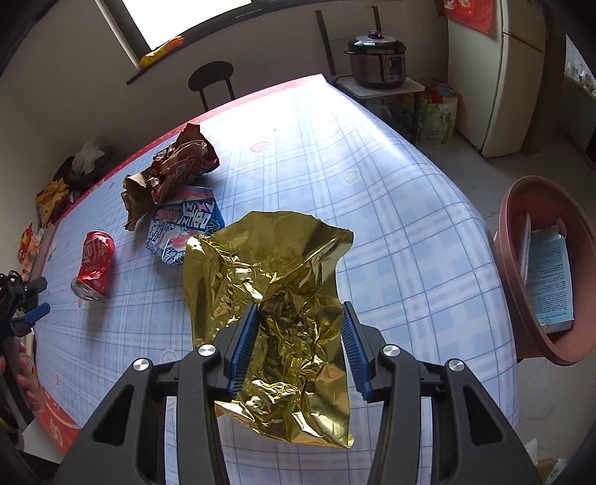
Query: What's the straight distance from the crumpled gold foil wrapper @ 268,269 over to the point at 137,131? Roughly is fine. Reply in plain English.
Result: Measured point to point, the crumpled gold foil wrapper @ 268,269 and the point at 137,131 are 148 cm apart.
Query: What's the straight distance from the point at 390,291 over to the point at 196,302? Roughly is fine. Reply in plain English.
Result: Measured point to point, the point at 390,291 and the point at 196,302 are 13 cm apart.
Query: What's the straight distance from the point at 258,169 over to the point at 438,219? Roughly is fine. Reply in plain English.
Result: Measured point to point, the point at 258,169 and the point at 438,219 are 21 cm apart.
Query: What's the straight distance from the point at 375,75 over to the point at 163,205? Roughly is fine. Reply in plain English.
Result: Measured point to point, the point at 375,75 and the point at 163,205 are 105 cm apart.
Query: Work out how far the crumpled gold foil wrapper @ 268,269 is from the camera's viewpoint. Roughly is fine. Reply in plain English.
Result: The crumpled gold foil wrapper @ 268,269 sits 12 cm from the camera.
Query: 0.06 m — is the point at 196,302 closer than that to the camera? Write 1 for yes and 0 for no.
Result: 0
